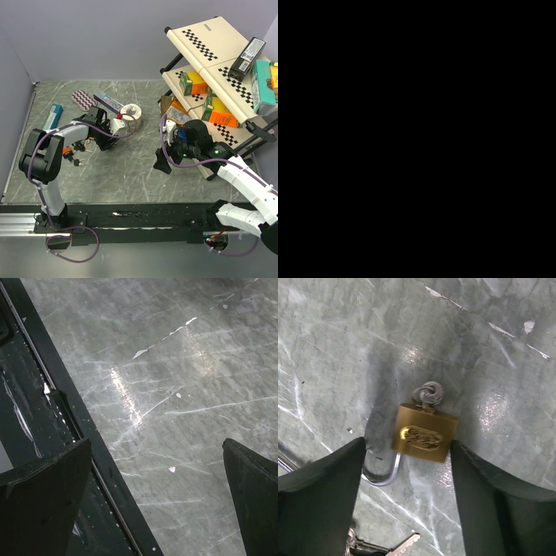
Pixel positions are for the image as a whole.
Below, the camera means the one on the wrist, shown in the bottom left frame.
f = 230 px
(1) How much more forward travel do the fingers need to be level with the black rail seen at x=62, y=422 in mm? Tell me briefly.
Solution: 139 mm more.
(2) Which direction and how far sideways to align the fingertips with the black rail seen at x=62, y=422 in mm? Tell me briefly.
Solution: Approximately 159 mm left.
